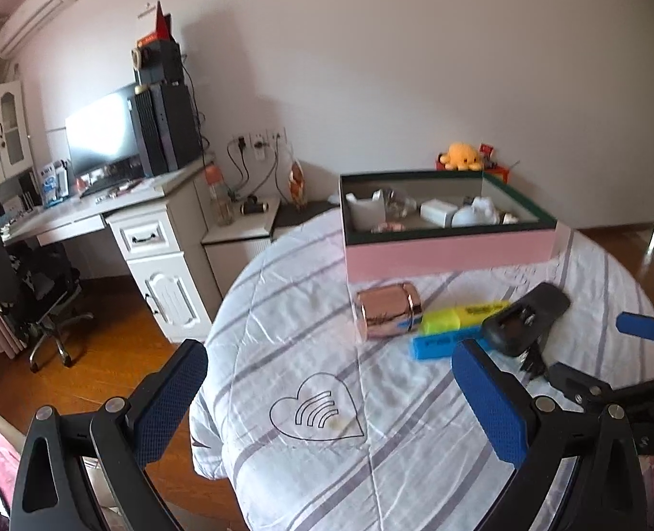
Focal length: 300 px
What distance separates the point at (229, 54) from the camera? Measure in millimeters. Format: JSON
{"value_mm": 1053}
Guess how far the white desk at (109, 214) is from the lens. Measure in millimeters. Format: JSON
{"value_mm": 884}
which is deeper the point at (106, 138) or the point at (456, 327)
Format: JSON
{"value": "point at (106, 138)"}
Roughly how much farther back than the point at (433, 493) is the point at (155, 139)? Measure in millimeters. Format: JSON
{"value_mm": 802}
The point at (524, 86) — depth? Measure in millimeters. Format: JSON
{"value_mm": 1108}
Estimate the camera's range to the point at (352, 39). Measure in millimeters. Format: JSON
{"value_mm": 1042}
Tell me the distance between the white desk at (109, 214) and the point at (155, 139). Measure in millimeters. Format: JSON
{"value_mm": 341}
